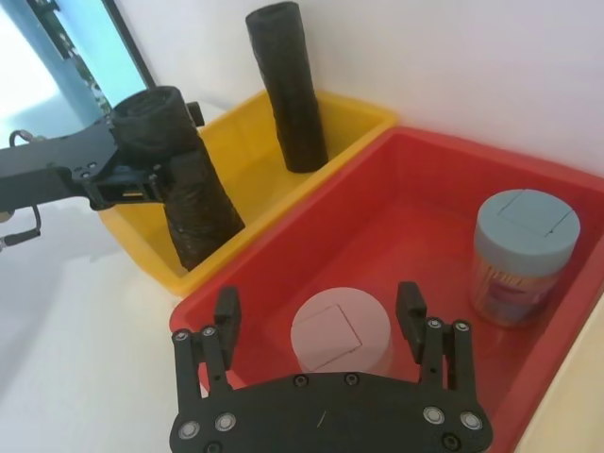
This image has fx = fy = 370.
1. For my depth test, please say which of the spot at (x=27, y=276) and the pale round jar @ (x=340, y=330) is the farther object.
The spot at (x=27, y=276).
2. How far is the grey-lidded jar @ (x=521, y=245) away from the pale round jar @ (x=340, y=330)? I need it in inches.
4.0 in.
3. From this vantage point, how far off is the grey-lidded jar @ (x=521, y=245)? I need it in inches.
7.4 in.
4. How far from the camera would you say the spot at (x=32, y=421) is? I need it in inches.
10.9 in.
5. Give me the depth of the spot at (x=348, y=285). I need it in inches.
11.7 in.
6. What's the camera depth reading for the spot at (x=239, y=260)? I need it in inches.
9.9 in.
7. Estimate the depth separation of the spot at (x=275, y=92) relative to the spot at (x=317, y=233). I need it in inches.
1.7 in.
